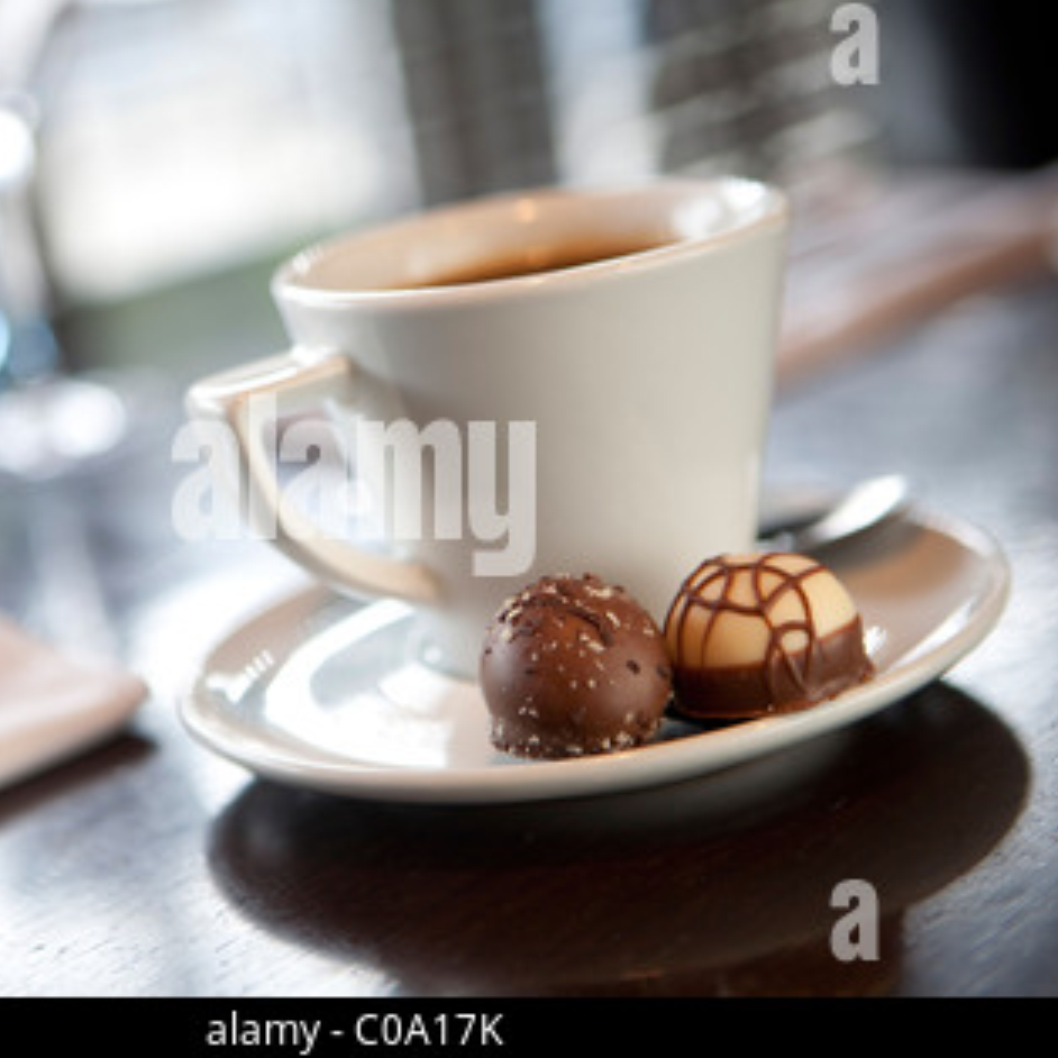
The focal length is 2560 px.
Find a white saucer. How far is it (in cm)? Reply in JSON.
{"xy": [436, 722], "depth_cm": 43.5}
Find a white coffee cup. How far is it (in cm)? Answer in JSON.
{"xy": [527, 395], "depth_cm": 42.8}
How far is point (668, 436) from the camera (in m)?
0.436
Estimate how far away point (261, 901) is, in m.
0.400
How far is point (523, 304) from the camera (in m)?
0.421
